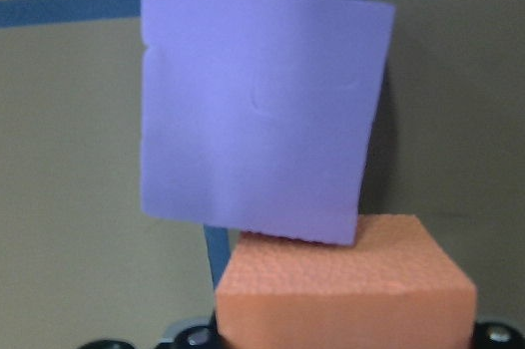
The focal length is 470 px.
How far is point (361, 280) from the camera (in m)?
0.110
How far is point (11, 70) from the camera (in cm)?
18.9
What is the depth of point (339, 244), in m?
0.130
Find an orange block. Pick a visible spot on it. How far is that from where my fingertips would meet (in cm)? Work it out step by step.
Where the fingertips would meet: at (335, 288), depth ≈ 15.9 cm
Orange block: at (358, 330), depth ≈ 10.7 cm
Forward = object depth - fingertip depth = 10.7 - 15.9 = -5.2 cm
Right of the fingertips ≈ 0.2 cm
Down from the fingertips ≈ -0.3 cm
Total distance = √(forward² + right² + down²) = √((-5.2)² + 0.2² + (-0.3)²) = 5.2 cm
